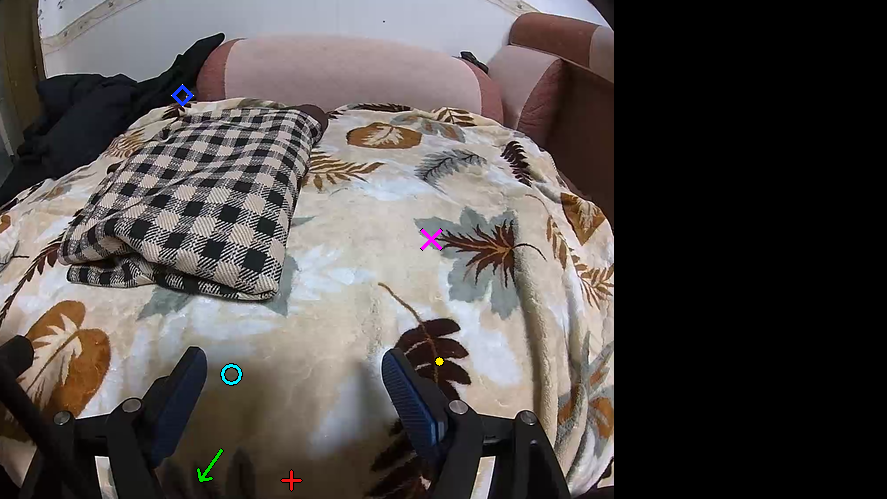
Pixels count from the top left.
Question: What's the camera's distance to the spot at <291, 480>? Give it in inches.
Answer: 3.5 in

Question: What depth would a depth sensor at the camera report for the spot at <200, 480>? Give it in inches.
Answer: 3.4 in

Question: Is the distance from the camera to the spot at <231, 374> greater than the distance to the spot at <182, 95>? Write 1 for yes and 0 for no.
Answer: 0

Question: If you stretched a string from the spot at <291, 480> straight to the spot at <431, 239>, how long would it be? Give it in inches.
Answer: 8.3 in

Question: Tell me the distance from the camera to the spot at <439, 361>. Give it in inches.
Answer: 5.3 in

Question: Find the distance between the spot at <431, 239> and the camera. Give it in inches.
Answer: 8.7 in

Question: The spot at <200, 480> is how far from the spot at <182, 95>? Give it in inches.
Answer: 29.8 in

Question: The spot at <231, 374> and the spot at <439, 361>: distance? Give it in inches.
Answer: 4.7 in

